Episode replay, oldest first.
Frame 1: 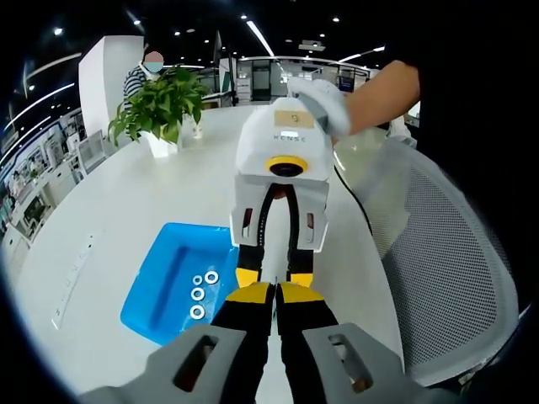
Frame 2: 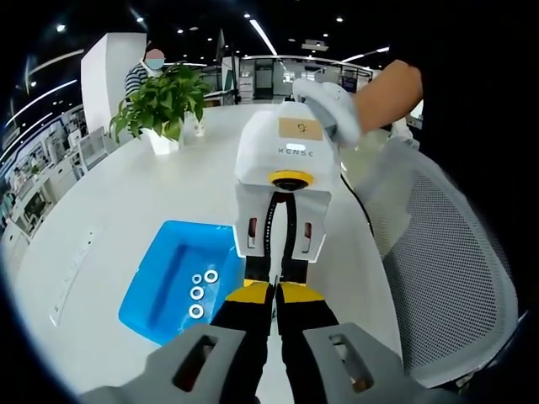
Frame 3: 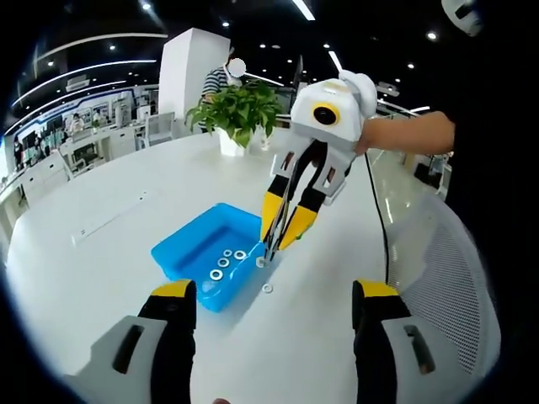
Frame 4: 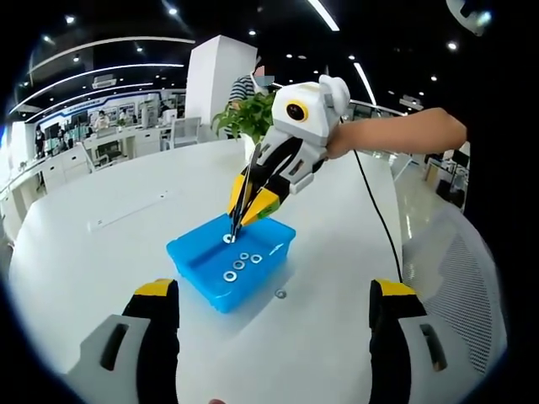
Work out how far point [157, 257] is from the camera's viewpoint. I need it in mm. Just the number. 246
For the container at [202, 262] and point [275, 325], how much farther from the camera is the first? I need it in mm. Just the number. 75
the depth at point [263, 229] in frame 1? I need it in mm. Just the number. 159
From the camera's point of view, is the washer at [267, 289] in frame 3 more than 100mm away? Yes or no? Yes
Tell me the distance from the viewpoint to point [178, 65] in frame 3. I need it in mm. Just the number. 2103
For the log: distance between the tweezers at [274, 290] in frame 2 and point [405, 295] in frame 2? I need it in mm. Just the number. 223
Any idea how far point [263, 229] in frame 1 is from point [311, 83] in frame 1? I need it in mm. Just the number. 127
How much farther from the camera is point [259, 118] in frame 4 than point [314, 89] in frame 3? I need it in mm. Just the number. 482
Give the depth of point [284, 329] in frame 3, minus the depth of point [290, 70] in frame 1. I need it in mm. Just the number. -4555
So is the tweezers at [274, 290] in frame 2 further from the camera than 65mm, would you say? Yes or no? Yes
